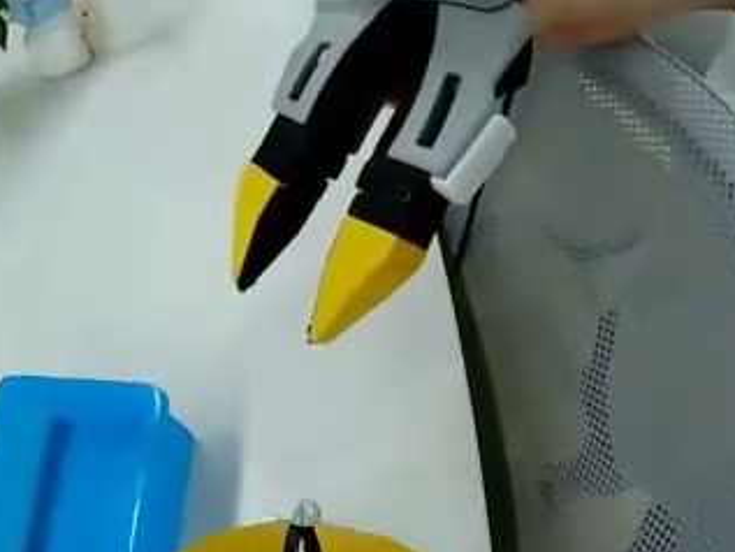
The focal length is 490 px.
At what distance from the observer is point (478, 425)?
0.276m

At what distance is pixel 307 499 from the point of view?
8.92 inches

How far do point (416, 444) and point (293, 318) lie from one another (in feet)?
0.347

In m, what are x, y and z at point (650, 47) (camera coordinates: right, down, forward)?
(0.134, -0.104, 0.181)

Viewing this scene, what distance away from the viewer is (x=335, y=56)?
6.69 inches

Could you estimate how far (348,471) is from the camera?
0.234 m

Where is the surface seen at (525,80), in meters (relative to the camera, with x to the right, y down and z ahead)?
(0.055, -0.066, 0.151)

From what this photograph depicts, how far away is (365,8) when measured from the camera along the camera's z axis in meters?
0.164

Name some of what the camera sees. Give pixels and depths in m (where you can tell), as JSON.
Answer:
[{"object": "mesh chair", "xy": [699, 448]}, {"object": "empty blue container", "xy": [61, 516], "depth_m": 0.221}]

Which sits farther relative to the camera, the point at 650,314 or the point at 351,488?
the point at 351,488

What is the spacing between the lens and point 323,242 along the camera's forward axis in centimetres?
32.4

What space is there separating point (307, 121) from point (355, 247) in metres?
0.054

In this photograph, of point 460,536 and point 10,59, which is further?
point 10,59

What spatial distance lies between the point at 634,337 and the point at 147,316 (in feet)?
0.959

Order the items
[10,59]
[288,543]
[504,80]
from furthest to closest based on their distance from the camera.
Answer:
1. [10,59]
2. [504,80]
3. [288,543]

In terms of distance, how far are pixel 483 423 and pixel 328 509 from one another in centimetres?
10.5

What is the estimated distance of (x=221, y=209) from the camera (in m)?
0.353

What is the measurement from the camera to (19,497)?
0.214m
